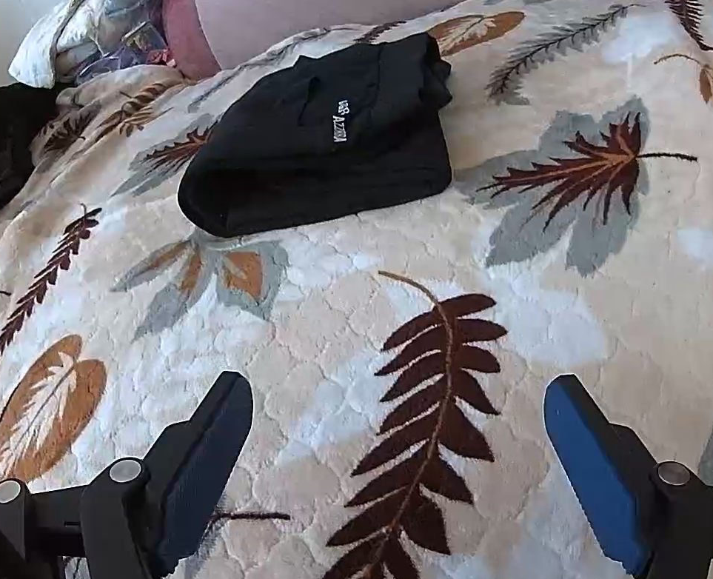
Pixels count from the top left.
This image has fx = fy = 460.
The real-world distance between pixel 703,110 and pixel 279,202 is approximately 28.8 cm.
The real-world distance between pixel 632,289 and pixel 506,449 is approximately 9.6 cm.
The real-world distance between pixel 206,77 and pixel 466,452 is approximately 68.0 cm.
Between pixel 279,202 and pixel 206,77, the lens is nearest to pixel 279,202.
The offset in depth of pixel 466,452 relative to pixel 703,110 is -4.3 cm.
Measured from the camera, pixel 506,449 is 16.2 cm away.
